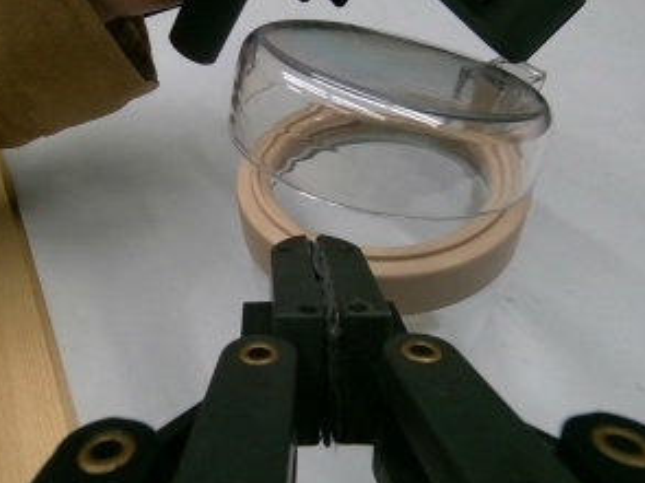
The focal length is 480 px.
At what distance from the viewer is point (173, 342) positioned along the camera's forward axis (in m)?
0.203

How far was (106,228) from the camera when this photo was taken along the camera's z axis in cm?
25.4

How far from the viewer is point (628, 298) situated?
0.699 feet

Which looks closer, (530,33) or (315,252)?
(315,252)

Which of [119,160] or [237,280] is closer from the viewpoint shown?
[237,280]

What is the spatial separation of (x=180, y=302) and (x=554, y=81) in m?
0.283

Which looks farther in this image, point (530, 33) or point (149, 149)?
point (149, 149)

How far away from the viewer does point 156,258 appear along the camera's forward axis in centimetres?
23.6

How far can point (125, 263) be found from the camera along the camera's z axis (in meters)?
0.236

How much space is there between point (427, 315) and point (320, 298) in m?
0.136

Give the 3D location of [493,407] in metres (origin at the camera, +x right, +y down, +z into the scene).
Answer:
(0.020, 0.020, 0.060)

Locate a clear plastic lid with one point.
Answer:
(390, 112)

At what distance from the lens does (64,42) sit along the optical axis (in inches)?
7.78

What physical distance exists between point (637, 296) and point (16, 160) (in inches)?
14.25

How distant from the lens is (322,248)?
10.7 cm

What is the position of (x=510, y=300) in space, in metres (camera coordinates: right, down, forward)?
(0.080, 0.025, 0.214)

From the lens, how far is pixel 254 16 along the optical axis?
443 millimetres

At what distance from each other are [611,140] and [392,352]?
27.5 centimetres
